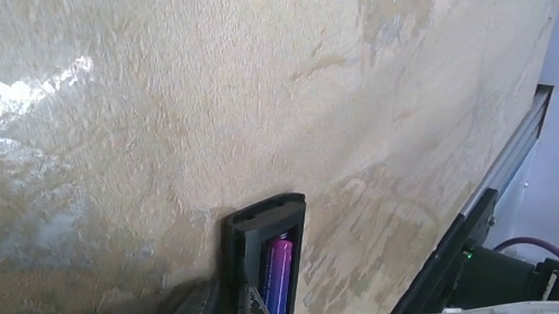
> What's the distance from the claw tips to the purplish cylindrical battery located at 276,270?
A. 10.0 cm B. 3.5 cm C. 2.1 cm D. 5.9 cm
C
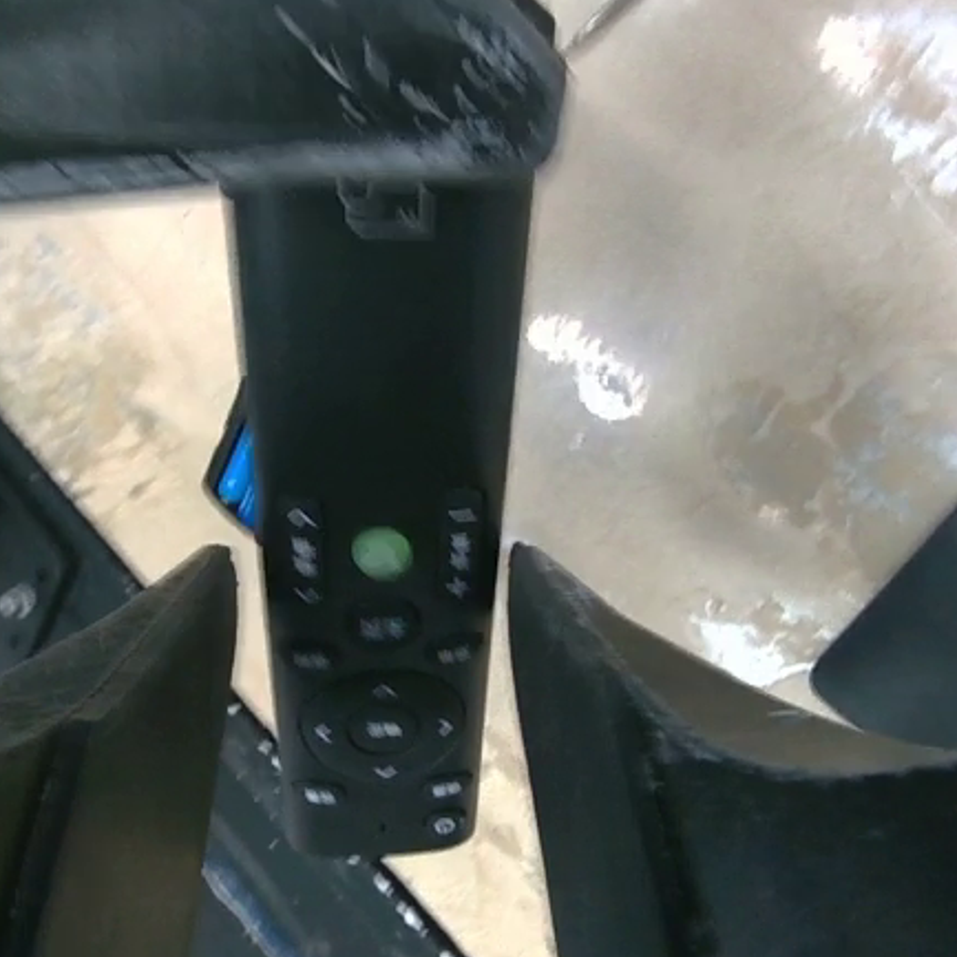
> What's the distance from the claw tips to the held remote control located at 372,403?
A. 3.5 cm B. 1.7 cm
A
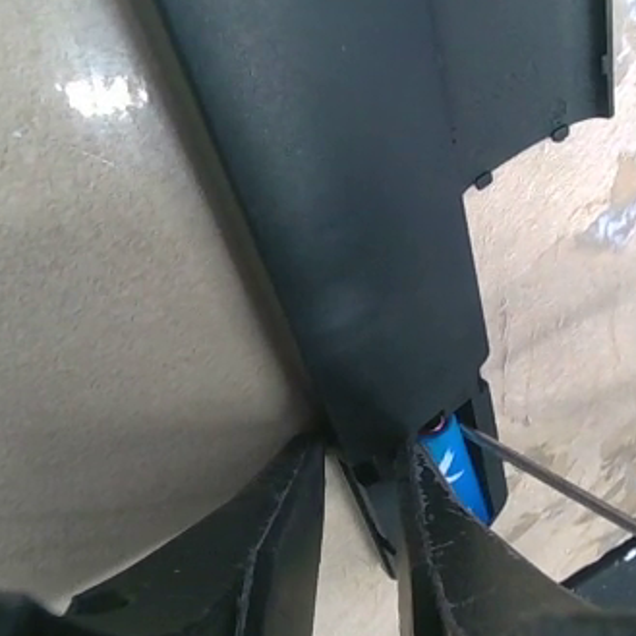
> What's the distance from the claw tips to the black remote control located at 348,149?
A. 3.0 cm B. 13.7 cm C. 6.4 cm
C
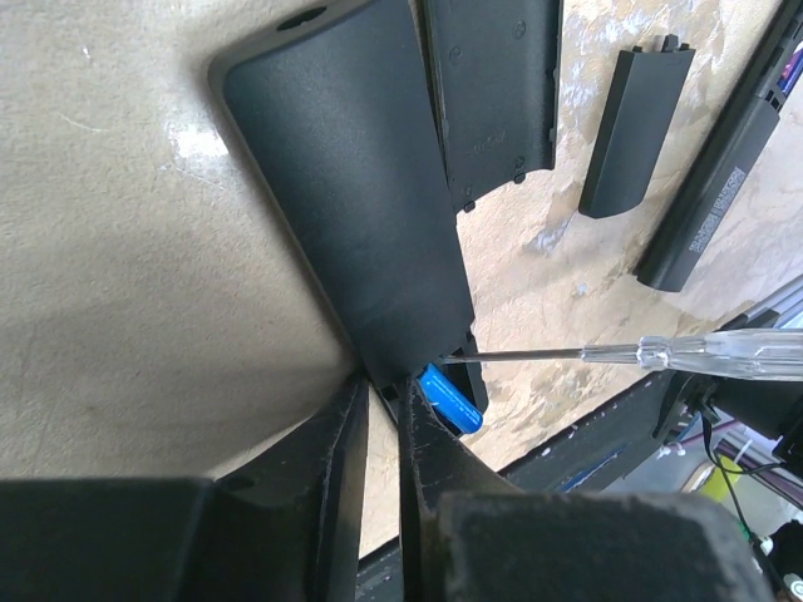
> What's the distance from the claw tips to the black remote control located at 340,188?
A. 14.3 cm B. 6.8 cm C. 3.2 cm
B
